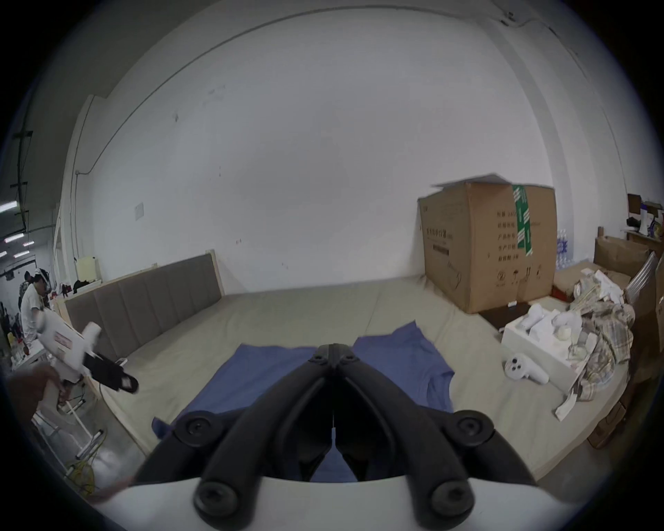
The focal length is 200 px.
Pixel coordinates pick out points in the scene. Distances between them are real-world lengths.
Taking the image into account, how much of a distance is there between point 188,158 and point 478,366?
2195 mm

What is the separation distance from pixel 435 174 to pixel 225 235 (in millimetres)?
1536

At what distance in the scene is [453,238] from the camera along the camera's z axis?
70.9 centimetres

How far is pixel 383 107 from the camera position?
38.95 inches

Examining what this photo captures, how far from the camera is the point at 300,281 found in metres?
1.330

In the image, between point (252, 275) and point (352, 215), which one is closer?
point (352, 215)

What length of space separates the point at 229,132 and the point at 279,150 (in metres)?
0.507

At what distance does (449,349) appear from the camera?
18.39 inches

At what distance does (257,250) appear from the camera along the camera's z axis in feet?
4.350

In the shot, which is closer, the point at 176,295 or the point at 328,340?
the point at 328,340

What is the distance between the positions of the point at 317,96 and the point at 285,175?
0.631m

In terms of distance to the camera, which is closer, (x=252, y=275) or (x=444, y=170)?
(x=444, y=170)

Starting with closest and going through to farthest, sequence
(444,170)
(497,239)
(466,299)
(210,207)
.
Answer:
1. (497,239)
2. (466,299)
3. (444,170)
4. (210,207)

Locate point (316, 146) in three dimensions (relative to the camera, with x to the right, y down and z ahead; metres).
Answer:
(-0.097, -0.773, 1.116)

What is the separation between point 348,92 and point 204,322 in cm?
170.4

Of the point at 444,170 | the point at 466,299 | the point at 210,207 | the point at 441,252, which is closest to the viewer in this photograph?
the point at 466,299

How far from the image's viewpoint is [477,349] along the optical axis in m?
0.428

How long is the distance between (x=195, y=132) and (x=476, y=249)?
213.8cm

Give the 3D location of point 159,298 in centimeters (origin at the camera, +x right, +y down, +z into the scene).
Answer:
(-96.9, 18.2, 81.4)

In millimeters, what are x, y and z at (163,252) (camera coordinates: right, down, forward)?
(-1676, -131, 1474)

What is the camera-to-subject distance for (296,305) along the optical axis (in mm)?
1008

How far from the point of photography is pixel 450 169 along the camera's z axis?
1026mm

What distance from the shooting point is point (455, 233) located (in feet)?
2.261
